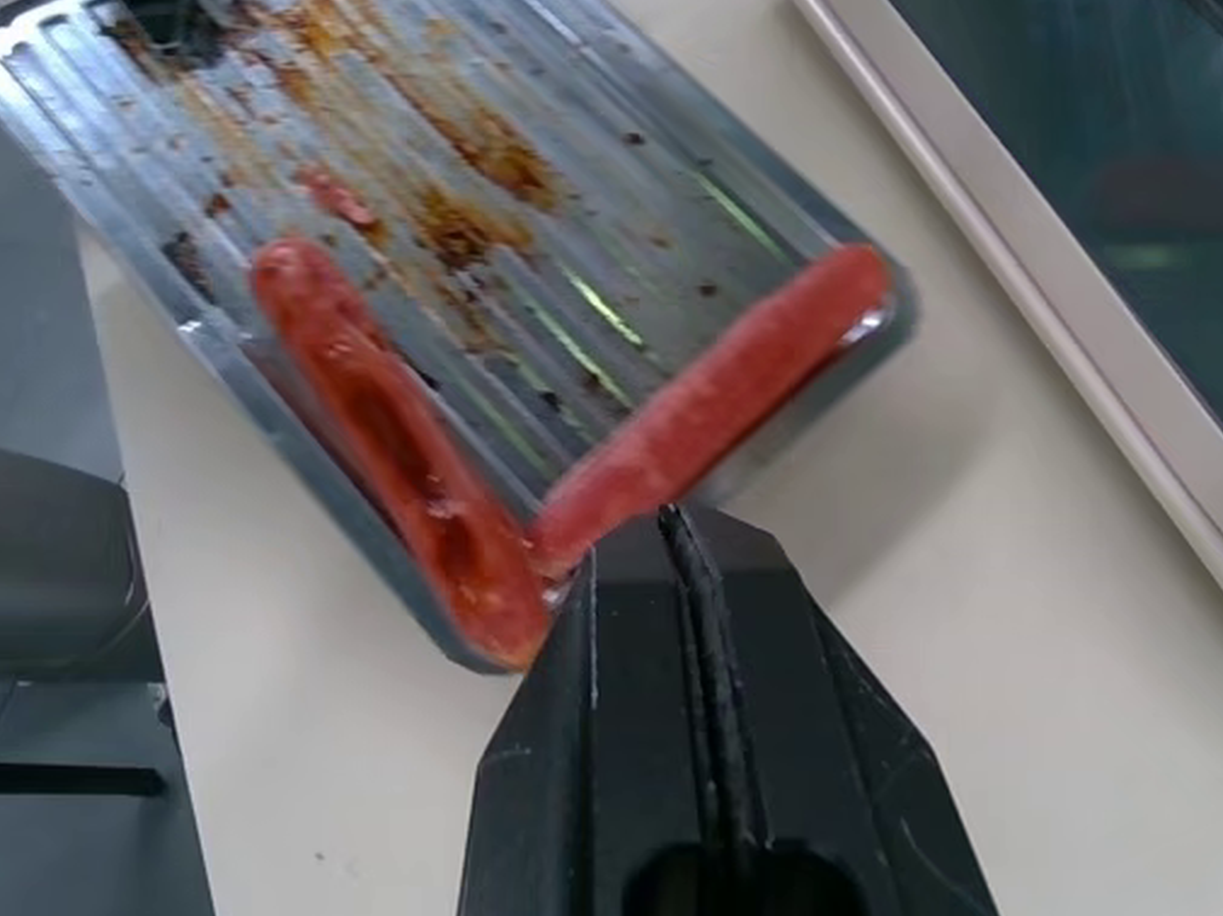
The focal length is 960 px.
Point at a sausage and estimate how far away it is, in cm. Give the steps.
Location: (793, 328)
Opposite edges: (676, 378), (735, 443)
Size in the image = √((735 - 676)² + (443 - 378)²) = 88 px
True size ≈ 1.9 cm
Depth = focal length × true size / size in the image = 960 × 1.9 / 88 = 20.7 cm
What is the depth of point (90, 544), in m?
0.420
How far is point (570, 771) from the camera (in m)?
0.061
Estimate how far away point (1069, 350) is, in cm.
22.4
